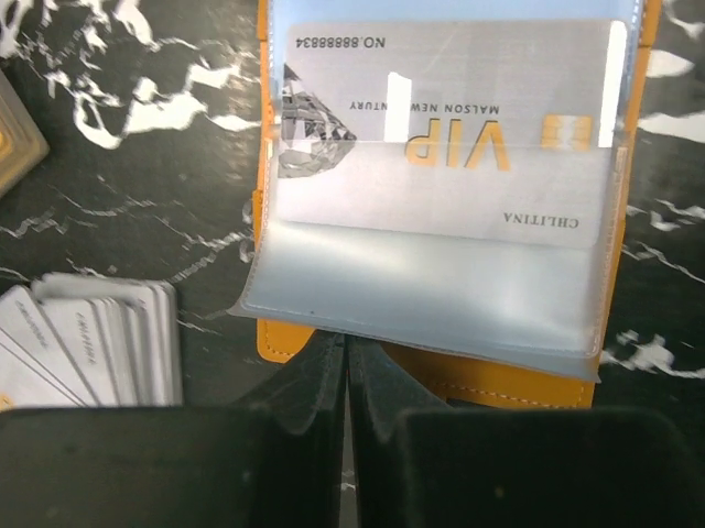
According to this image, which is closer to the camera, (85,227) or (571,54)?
(571,54)

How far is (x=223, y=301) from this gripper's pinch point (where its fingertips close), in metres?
0.046

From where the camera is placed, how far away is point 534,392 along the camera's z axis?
0.132 m

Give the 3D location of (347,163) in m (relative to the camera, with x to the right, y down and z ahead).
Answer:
(-0.001, -0.027, 0.130)

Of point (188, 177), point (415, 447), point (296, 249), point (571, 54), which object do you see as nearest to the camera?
point (415, 447)

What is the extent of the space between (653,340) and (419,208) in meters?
0.077

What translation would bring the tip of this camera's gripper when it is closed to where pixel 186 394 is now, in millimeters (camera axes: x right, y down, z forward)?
(-60, 30, 28)

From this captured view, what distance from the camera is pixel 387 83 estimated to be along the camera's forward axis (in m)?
0.125

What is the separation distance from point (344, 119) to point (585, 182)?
0.208 ft

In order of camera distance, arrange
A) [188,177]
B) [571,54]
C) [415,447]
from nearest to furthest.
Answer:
1. [415,447]
2. [571,54]
3. [188,177]

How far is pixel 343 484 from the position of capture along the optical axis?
6.53 inches

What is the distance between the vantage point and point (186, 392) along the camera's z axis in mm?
177

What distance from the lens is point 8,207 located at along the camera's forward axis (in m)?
0.183

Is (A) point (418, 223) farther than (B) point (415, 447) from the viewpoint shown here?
Yes

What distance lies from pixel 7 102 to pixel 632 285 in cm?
21.2

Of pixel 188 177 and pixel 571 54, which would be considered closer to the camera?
pixel 571 54

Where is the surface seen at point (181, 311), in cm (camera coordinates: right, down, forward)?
(-6.1, 1.7, 17.1)

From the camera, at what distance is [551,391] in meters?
0.133

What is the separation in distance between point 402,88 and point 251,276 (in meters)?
0.070

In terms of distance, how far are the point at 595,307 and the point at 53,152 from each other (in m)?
0.185

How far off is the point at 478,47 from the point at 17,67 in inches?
6.35

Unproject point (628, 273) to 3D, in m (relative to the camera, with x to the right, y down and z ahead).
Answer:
(0.077, 0.003, 0.131)

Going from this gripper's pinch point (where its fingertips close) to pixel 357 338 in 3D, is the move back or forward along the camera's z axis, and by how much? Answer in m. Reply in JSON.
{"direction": "back", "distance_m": 0.030}

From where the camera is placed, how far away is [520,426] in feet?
0.106

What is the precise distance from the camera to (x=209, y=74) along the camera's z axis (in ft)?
0.498

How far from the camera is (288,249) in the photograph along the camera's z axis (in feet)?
0.456

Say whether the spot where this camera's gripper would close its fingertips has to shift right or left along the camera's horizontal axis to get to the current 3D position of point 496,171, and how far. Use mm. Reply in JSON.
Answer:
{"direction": "right", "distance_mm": 38}
